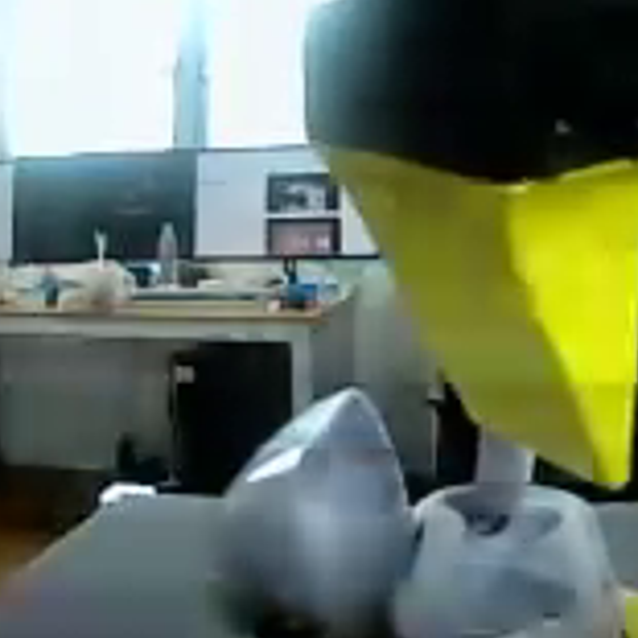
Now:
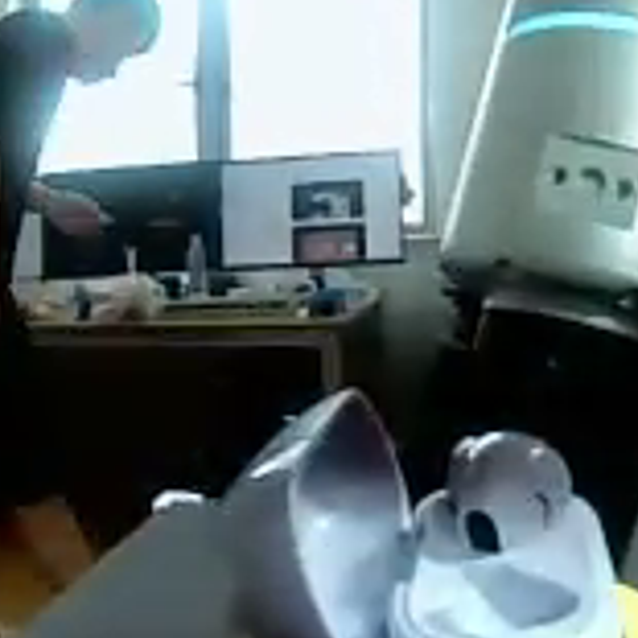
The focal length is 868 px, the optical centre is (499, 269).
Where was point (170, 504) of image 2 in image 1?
[120, 497]
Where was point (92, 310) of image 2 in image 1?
[60, 297]
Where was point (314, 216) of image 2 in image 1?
[289, 208]
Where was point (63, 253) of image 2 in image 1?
[33, 238]
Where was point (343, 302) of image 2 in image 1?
[315, 297]
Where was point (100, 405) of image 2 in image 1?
[67, 395]
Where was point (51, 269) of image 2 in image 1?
[20, 254]
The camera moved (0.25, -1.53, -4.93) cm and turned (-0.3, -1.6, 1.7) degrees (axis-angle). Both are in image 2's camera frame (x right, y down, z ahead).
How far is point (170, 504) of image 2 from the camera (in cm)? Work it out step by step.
Match in image 1: (120, 497)
Lens distortion: too large to triangulate
Estimated depth ≈ 69.6 cm
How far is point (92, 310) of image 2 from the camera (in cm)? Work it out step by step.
Match in image 1: (60, 297)
Lens distortion: too large to triangulate
Estimated depth ≈ 224.2 cm
